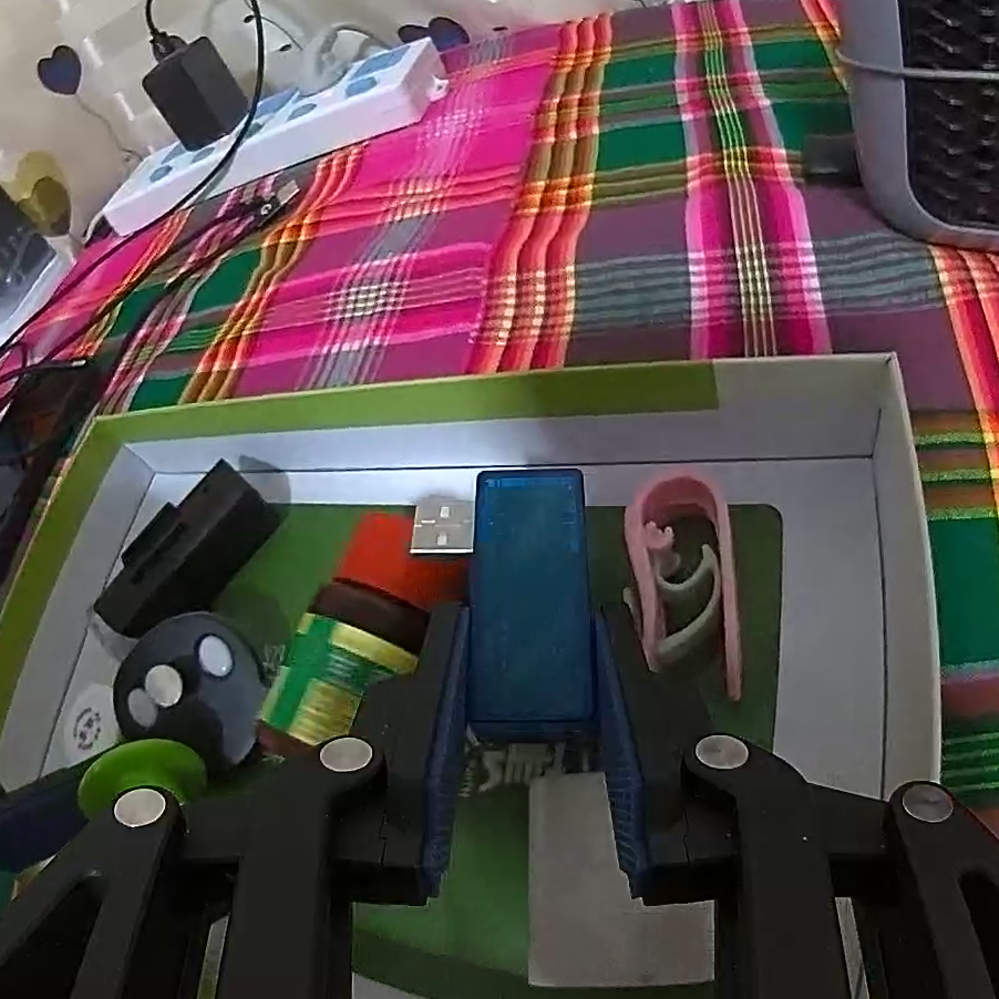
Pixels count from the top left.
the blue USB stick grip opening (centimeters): 2.1
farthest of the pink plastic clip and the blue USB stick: pink plastic clip
